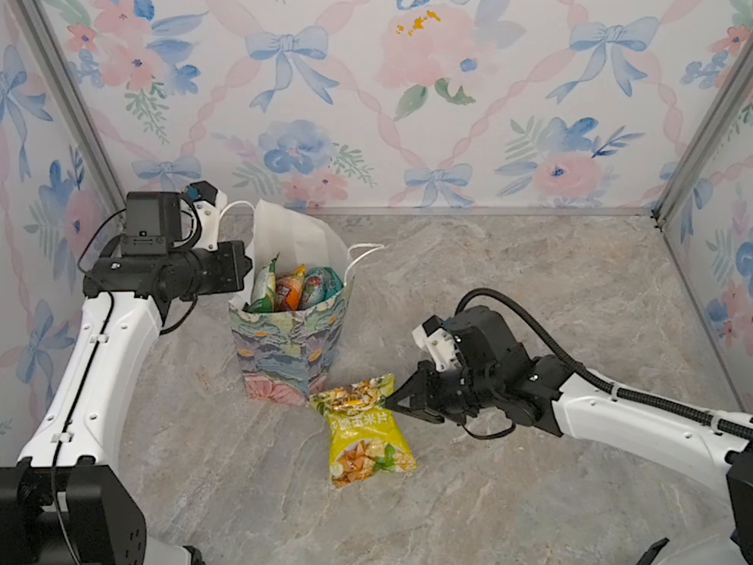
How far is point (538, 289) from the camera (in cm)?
110.6
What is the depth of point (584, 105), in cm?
106.3
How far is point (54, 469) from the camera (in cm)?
42.0
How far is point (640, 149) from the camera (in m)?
1.15
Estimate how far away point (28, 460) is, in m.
0.43
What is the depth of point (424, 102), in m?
1.07
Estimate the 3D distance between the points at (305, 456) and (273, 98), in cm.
64.4
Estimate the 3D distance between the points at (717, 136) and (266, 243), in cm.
87.2
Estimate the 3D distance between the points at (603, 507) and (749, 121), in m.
0.72
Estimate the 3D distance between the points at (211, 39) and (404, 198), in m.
0.51
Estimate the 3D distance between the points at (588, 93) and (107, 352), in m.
0.94
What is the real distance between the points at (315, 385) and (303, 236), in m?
0.24
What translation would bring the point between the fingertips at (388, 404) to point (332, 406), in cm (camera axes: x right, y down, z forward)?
-8.1, 0.2, -0.5
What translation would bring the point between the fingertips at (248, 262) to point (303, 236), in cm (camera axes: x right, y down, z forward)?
7.4, -4.1, 5.5
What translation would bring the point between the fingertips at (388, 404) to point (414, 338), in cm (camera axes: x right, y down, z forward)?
3.8, -9.5, -0.6
